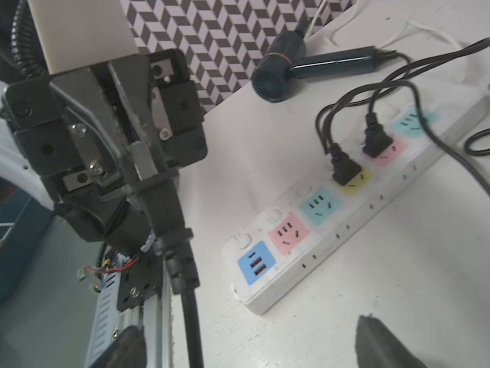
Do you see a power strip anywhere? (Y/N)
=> Y
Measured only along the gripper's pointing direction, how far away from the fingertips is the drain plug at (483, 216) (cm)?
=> I can't find the drain plug in this picture.
